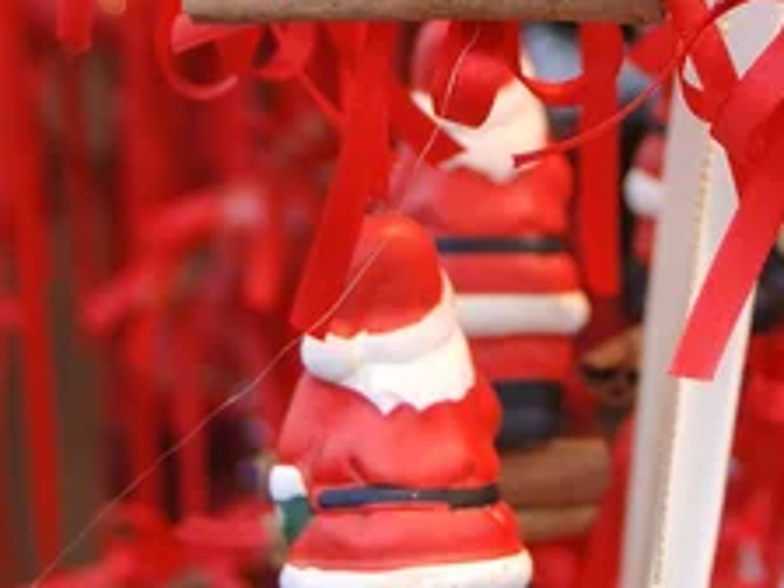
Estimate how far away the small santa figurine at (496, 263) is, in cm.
70.4
